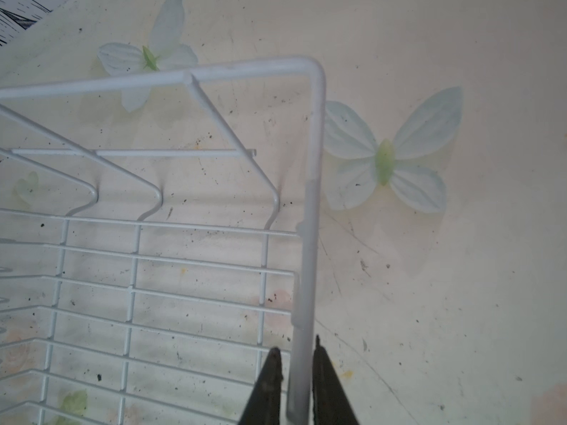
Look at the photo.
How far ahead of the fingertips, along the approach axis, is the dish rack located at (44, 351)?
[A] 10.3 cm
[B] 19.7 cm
[A]
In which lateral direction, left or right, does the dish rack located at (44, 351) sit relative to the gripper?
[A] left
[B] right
[A]
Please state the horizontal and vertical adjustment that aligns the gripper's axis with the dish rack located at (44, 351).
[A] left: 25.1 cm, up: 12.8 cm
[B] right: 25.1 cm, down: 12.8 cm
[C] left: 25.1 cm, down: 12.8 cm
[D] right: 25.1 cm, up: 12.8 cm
[C]
